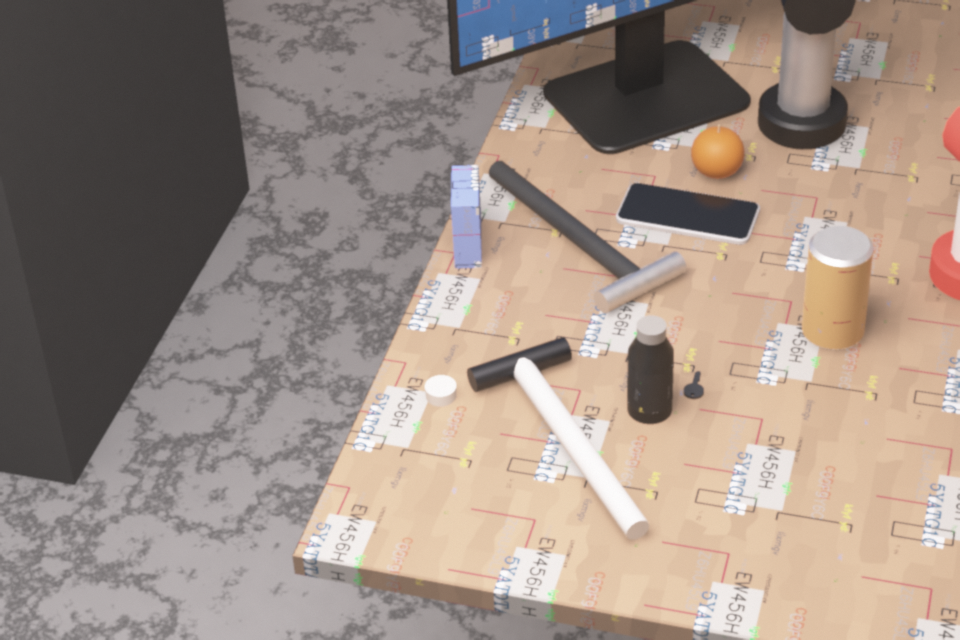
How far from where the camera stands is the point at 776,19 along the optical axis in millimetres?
2642

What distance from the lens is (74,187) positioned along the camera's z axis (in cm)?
315.1

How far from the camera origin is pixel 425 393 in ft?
6.97

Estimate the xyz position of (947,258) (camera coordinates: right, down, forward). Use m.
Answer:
(0.508, -0.067, 2.204)

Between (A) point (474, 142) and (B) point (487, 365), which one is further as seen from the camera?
(A) point (474, 142)

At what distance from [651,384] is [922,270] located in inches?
15.61

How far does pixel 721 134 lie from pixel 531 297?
0.32 m

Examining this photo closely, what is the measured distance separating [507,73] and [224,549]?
139.2cm

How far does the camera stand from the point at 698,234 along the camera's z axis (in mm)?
2299

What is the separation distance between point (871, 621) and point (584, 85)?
0.90 metres

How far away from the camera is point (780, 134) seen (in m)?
2.42

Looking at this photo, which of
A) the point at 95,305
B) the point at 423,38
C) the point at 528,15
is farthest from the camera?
the point at 423,38

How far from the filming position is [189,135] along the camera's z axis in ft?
11.73

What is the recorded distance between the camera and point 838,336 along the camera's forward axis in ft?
7.00

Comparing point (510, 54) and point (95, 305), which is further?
point (95, 305)

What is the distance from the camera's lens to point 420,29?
4.33m

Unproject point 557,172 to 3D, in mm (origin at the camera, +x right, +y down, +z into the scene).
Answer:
(92, -175, 2408)
